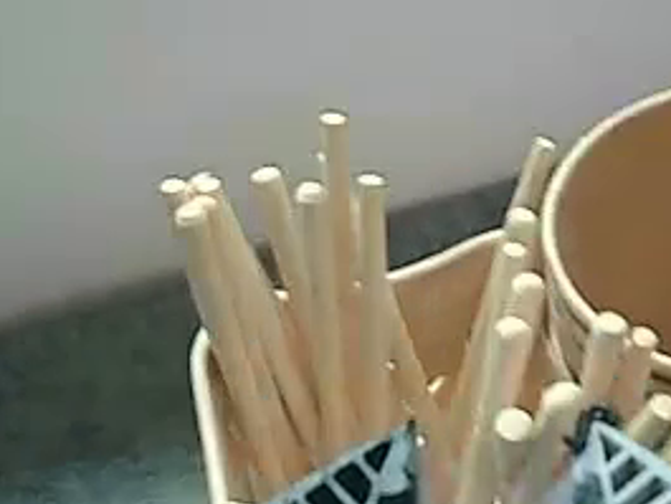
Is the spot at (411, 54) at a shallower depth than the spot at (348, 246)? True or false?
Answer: False.
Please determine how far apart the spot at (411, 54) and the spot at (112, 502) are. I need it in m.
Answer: roughly 0.190 meters
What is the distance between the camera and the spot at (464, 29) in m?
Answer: 0.419 meters.
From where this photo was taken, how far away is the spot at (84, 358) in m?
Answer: It's about 0.449 meters away.
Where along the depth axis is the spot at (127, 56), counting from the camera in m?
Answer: That's 0.395 meters.
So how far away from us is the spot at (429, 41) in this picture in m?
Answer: I'd estimate 0.419 meters.
